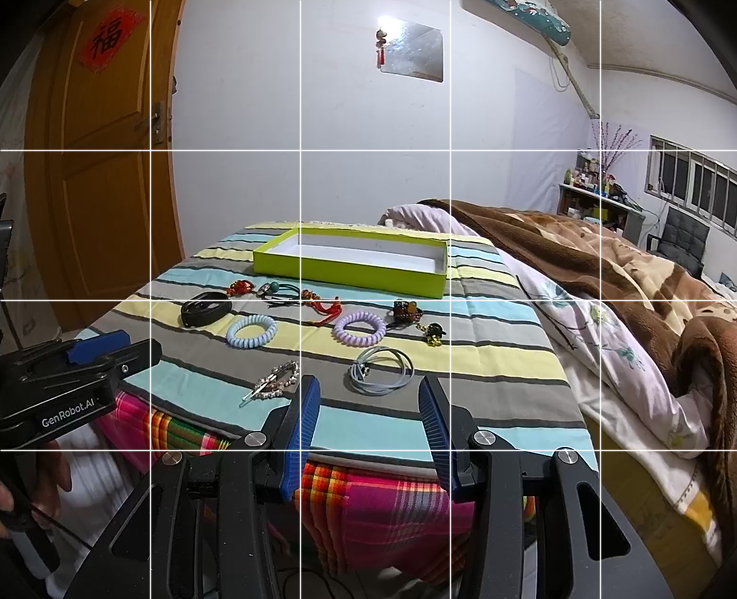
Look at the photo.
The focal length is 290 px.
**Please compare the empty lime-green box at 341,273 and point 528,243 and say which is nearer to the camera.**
Comparing how far the empty lime-green box at 341,273 and point 528,243 are from the camera, the nearer is the empty lime-green box at 341,273.

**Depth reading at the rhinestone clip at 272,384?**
The range from the camera to the rhinestone clip at 272,384 is 21.8cm.

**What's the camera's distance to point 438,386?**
The depth of point 438,386 is 10.4cm.

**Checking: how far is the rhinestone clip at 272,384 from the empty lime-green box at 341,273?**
Measured in 3D, the distance from the rhinestone clip at 272,384 to the empty lime-green box at 341,273 is 19.1cm.

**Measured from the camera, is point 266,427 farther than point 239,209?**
No.

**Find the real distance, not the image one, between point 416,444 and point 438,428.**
The segment joining point 416,444 and point 438,428 has a length of 10.5cm.

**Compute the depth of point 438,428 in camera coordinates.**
Point 438,428 lies at roughly 8.3cm from the camera.

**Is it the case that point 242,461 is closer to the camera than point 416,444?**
Yes.

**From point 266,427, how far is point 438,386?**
Between point 266,427 and point 438,386, the distance is 6.4cm.

